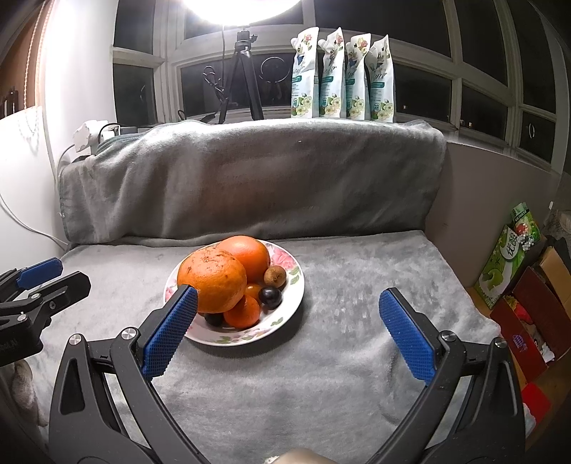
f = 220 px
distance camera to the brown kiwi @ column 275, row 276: 259 millimetres.
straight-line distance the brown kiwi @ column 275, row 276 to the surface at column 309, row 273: 69 millimetres.
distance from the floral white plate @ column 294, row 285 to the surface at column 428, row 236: 335 millimetres.
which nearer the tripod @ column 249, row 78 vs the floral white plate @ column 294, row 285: The floral white plate.
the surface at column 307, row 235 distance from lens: 386 millimetres.
